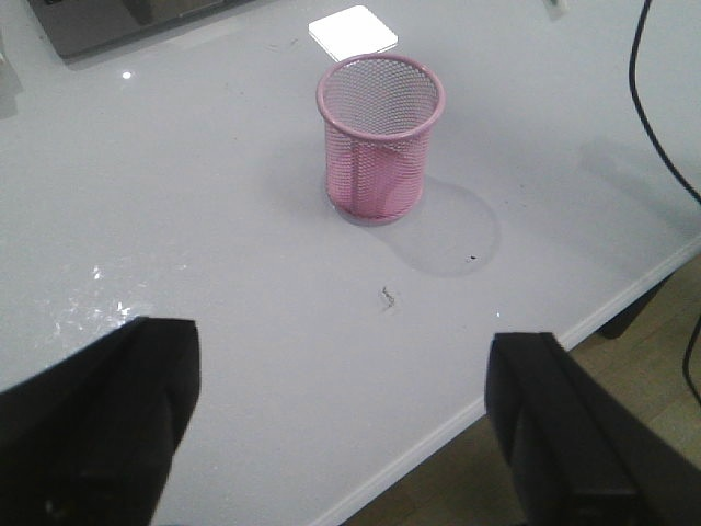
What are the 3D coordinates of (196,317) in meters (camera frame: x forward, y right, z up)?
(0.383, -0.110, -0.056)

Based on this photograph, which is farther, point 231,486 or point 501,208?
point 501,208

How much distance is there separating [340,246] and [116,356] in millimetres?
329

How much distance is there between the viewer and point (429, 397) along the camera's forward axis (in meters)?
0.354

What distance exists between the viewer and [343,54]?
0.549 metres

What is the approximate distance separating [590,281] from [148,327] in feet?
1.223

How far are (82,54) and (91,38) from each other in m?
0.018

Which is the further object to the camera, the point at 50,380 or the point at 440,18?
the point at 440,18

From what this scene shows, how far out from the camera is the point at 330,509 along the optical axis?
31.7cm

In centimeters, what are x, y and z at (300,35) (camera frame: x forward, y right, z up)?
(56.5, -5.3, 21.3)

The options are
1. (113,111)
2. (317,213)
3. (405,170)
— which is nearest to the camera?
(405,170)

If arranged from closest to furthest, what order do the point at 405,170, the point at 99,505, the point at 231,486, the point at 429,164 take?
1. the point at 99,505
2. the point at 231,486
3. the point at 405,170
4. the point at 429,164

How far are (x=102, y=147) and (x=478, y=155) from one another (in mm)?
330

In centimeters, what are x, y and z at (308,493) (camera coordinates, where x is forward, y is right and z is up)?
(32.2, -2.6, -15.2)

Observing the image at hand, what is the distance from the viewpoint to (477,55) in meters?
0.550

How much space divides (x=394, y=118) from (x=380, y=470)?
0.830 ft

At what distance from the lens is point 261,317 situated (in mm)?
385

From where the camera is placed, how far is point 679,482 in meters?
0.070

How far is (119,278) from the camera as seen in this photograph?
0.401m

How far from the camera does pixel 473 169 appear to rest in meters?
0.464

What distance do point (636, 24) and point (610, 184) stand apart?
237 millimetres

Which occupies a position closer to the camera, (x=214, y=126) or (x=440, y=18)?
(x=214, y=126)

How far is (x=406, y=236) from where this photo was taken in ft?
1.393
